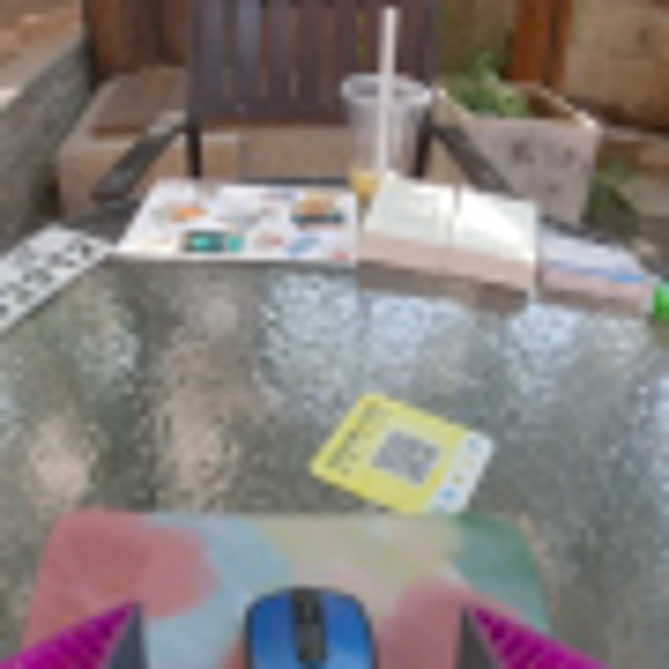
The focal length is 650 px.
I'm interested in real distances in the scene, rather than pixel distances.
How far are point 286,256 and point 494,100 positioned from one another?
1.522 m

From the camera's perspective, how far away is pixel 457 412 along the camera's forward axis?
16.08 inches

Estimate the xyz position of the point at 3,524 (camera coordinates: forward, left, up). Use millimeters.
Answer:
(314, 181, -102)

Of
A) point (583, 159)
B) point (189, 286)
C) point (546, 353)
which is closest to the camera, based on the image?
point (546, 353)

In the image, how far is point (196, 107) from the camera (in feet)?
3.880

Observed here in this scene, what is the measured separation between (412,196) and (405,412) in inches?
10.13

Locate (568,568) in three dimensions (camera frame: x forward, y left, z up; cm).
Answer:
(31.7, -12.7, -12.3)

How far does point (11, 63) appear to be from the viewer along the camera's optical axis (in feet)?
7.696

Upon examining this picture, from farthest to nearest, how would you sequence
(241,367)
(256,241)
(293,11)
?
(293,11), (256,241), (241,367)

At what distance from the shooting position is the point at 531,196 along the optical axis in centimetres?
178.2

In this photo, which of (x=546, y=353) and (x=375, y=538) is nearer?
(x=375, y=538)

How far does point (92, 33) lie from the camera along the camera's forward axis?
270.6 cm

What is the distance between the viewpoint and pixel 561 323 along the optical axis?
495mm

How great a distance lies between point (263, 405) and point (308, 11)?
98.0 centimetres

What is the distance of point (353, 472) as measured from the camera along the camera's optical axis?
36.5cm

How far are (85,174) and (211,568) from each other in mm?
2024

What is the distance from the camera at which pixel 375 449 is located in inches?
14.94

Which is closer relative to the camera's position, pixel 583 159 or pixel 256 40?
pixel 256 40

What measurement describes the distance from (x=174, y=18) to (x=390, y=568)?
3.178m

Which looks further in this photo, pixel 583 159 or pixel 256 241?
pixel 583 159

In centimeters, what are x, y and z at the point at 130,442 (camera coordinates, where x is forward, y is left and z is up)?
(37.1, 12.1, -6.3)

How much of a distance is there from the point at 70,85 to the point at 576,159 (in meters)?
2.079

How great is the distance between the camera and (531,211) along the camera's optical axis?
59.1 cm
